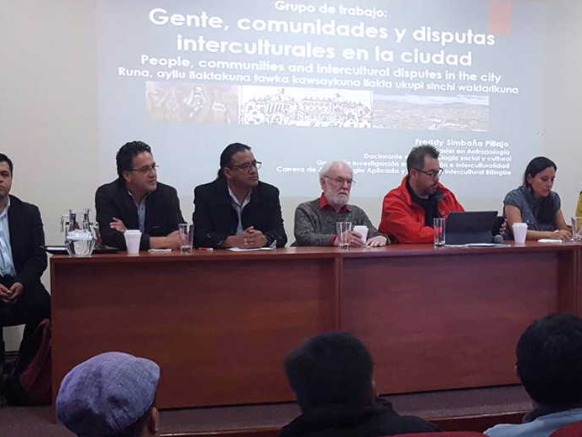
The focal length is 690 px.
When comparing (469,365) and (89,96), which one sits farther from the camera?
(89,96)

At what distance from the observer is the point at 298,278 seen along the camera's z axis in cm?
319

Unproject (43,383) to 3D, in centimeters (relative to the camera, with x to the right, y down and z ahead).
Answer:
(-115, 77, 323)

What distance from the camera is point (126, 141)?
4.48 metres

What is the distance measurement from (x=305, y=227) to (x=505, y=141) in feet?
7.04

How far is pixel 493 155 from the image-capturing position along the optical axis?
5129 mm

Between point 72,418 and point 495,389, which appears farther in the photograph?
point 495,389

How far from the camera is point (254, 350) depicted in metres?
3.15

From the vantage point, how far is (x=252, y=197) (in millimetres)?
3854

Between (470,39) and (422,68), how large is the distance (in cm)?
47

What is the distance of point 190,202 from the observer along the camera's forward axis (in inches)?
183

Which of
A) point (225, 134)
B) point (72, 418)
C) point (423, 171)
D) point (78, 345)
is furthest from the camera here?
point (225, 134)

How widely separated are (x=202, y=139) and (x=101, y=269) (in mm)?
1781

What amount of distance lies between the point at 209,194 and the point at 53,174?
1.23 meters

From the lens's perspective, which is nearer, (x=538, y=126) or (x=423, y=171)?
(x=423, y=171)

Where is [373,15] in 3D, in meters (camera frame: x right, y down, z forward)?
(0.59, -1.45, 4.87)

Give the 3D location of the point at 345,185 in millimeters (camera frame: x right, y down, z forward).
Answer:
(309, -188, 3868)

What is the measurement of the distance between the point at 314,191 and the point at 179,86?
1.16m

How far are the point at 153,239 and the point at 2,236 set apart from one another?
982 millimetres

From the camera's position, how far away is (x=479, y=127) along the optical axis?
508 cm

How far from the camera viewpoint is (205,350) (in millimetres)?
3105

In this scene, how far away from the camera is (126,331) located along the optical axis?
9.95 feet

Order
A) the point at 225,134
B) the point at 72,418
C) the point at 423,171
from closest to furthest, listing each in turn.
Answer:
the point at 72,418
the point at 423,171
the point at 225,134
